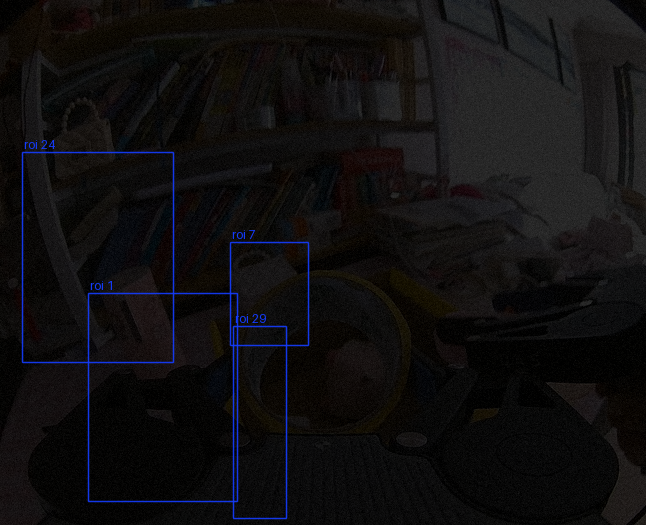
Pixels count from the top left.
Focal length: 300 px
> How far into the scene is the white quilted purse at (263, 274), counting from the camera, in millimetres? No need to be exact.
About 575 millimeters
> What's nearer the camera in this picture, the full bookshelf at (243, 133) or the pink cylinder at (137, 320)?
The pink cylinder
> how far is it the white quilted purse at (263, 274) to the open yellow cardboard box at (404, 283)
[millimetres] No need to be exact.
About 301 millimeters
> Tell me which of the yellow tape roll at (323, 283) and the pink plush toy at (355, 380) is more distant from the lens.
The pink plush toy
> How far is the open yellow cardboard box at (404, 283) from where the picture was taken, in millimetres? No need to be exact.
About 367 millimeters
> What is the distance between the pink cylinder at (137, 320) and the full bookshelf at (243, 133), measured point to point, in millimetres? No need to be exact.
About 393 millimeters
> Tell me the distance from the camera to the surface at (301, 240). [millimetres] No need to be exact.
About 675 millimeters
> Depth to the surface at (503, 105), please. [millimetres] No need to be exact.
About 1241 millimeters
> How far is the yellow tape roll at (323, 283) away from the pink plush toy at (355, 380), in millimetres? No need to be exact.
About 166 millimeters
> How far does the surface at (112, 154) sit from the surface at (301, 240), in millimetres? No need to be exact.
About 448 millimeters
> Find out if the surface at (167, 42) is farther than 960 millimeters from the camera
No
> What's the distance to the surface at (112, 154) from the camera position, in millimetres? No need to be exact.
About 420 millimeters
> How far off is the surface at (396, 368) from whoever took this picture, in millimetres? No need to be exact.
About 118 millimeters
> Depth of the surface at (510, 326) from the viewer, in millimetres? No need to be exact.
About 123 millimeters
